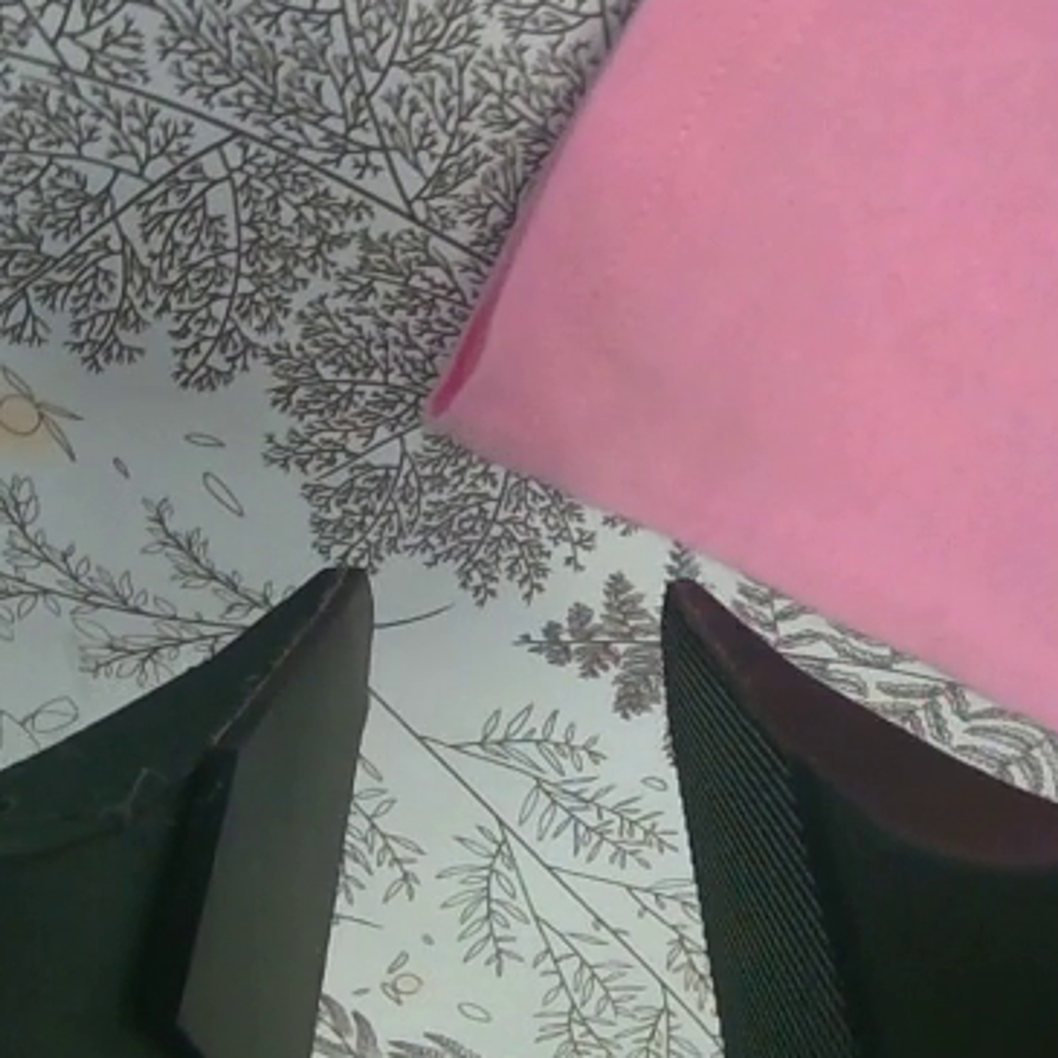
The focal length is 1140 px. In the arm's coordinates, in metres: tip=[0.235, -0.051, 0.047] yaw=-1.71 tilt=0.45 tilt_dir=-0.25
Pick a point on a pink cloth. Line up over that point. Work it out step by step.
Pink cloth: pixel (986, 265)
Going straight down, the gripper lands at: (497, 487)
Gap right in the picture ~ 0.072 m
Gap up in the picture ~ 0.036 m
Picture right, in the arm's axes = (cos(yaw), sin(yaw)) = (cos(-1.71), sin(-1.71)) = (-0.139, -0.990)
Picture up, in the arm's axes = (-sin(yaw), cos(yaw)) = (0.990, -0.139)
Move = gap right * picture right + gap up * picture up = 0.072 * (-0.139, -0.990) + 0.036 * (0.990, -0.139) = (0.026, -0.076) m
New position = tip + move = (0.235, -0.051) + (0.026, -0.076) = (0.261, -0.127) m
Length of the move = sqrt(0.026**2 + (-0.076)**2) = 0.080 m
Lined up before moving (within 0.02 m)? 0.080 >= 0.02, so no
